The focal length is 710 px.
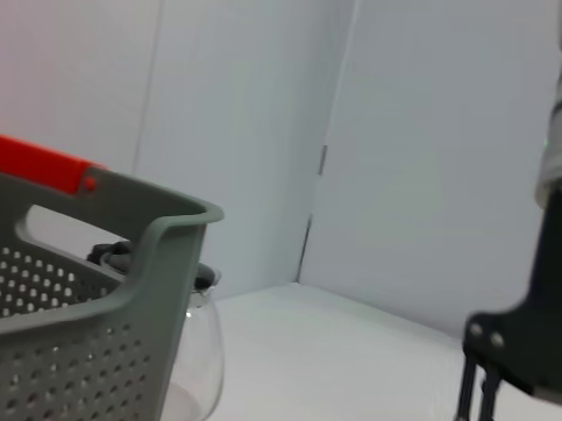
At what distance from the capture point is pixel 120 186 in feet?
1.445

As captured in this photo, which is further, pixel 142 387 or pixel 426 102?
pixel 426 102

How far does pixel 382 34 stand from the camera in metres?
1.007

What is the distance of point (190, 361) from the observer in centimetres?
53.6

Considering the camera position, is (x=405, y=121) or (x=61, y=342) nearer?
(x=61, y=342)

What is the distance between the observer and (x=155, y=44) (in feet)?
2.217

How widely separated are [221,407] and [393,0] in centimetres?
64.6

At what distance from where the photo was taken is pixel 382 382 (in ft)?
2.422

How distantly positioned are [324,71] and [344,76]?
0.054m

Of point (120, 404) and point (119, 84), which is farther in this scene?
point (119, 84)

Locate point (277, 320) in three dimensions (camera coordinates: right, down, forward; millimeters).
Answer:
(-4, 133, 860)

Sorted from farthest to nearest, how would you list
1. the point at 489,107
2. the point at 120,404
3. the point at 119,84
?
the point at 489,107
the point at 119,84
the point at 120,404

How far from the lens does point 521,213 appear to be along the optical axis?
925mm

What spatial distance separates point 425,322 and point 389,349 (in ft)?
0.500

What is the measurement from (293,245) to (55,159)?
59.2 cm

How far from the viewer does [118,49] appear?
63.5 centimetres

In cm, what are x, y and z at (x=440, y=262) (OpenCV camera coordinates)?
(21.7, 7.0, 97.0)

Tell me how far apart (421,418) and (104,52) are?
0.441m

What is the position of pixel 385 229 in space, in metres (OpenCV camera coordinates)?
(0.148, 0.027, 1.003)

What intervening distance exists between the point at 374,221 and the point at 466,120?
0.188 metres

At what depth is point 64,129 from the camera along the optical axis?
0.602m

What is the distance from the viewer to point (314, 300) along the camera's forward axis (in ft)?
3.214

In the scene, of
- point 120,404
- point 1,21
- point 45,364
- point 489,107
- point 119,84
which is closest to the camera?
point 45,364
